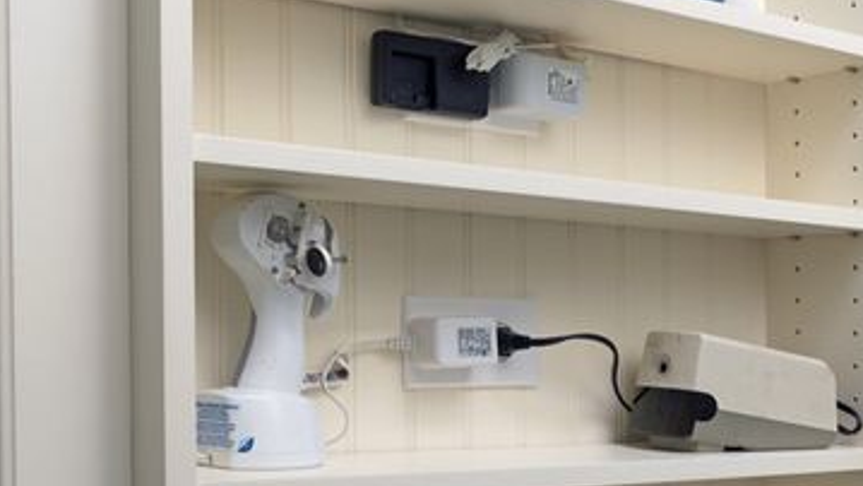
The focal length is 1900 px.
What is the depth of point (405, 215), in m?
1.58
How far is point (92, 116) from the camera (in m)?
1.40
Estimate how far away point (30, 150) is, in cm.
138.0
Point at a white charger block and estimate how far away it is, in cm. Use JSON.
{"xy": [537, 90], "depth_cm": 159.0}
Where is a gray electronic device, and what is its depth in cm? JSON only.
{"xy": [731, 395], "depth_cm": 160.1}
